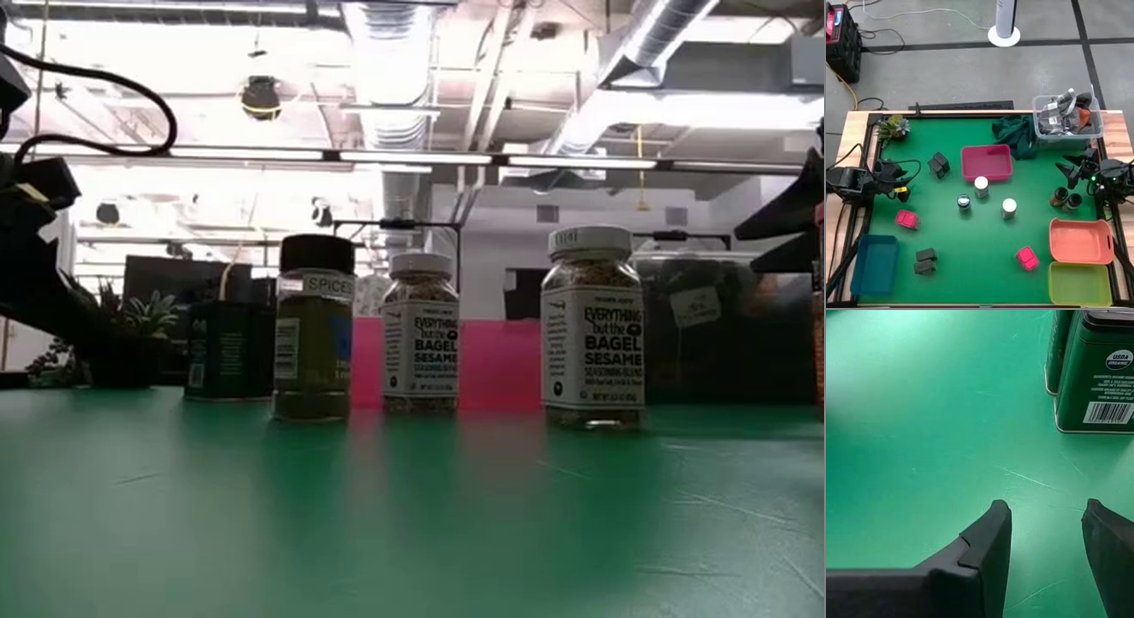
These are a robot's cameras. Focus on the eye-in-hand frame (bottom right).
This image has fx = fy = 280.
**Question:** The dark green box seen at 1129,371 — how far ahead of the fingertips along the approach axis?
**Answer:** 5.4 cm

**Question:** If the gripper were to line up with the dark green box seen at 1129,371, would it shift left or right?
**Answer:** right

